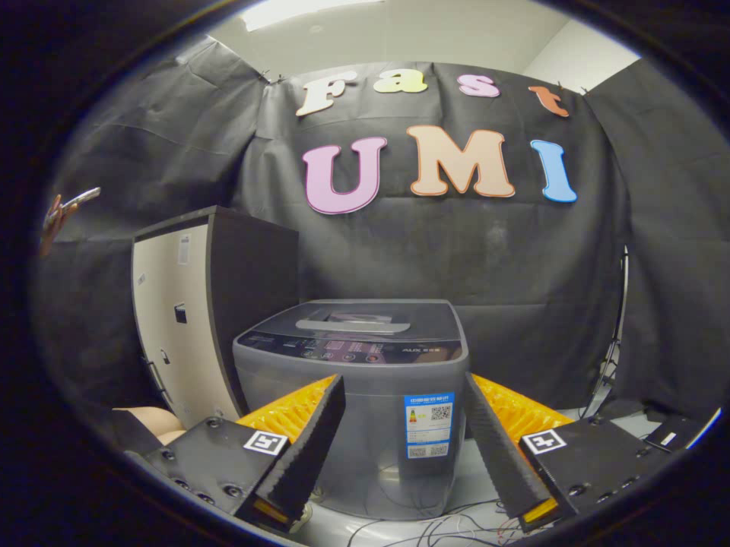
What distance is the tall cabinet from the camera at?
33.3 centimeters

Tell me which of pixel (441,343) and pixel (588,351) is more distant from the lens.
pixel (588,351)

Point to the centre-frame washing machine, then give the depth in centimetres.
(353,395), 27.3 centimeters

